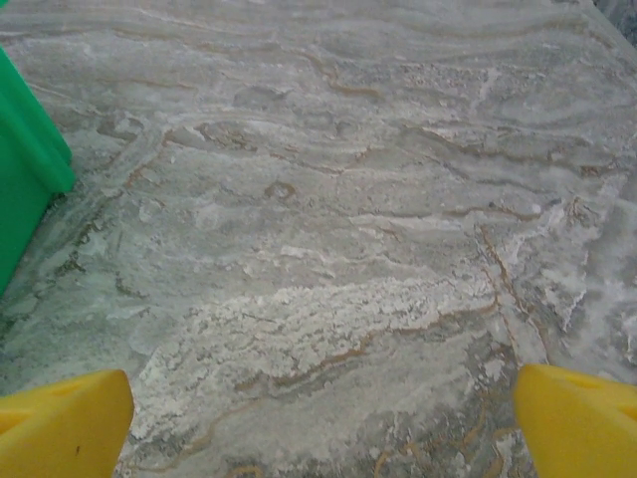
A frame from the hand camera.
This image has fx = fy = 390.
Query: Measure the sideways offset of the green container at (36, 171) from the jaws. (Unit: cm) Leave out the unit. Count right as positive.
Result: -12.5
Query: Give the along-axis distance from the fingertip plane to the green container at (36, 171). (Unit: cm) Leave out the unit.
Result: 9.7
